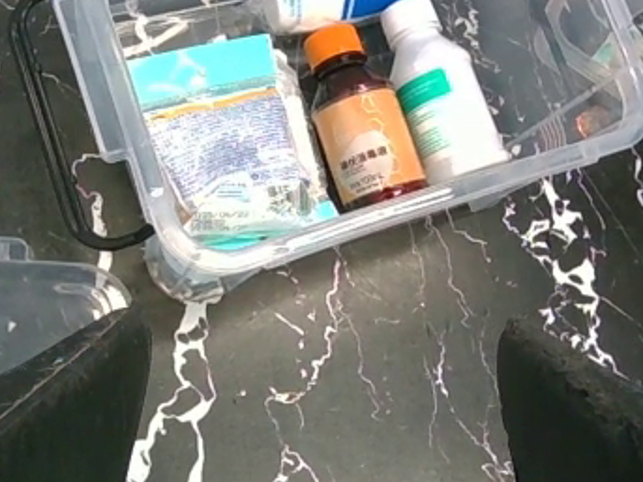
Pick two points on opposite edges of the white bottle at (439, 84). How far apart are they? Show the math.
Physical span ≈ 4.0 cm
Endpoints: (400, 100), (474, 72)
Span in the image = √((474 - 400)² + (100 - 72)²) = 79 px
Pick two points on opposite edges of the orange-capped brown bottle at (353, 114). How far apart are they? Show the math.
Physical span ≈ 4.2 cm
Endpoints: (316, 127), (395, 100)
Span in the image = √((395 - 316)² + (127 - 100)²) = 83 px
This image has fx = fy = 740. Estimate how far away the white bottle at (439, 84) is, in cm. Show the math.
Distance = focal length · physical span / span in the image = 740 · 4.0 / 79 = 37.5 cm
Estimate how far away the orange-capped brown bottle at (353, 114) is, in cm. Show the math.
Distance = focal length · physical span / span in the image = 740 · 4.2 / 83 = 37.4 cm
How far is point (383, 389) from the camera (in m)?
0.38
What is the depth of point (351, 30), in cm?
37.5
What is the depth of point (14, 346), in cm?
33.4
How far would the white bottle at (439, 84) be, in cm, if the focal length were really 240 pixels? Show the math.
Distance = focal length · physical span / span in the image = 240 · 4.0 / 79 = 12.2 cm
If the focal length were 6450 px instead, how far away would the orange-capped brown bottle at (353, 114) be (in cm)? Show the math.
Distance = focal length · physical span / span in the image = 6450 · 4.2 / 83 = 326.4 cm
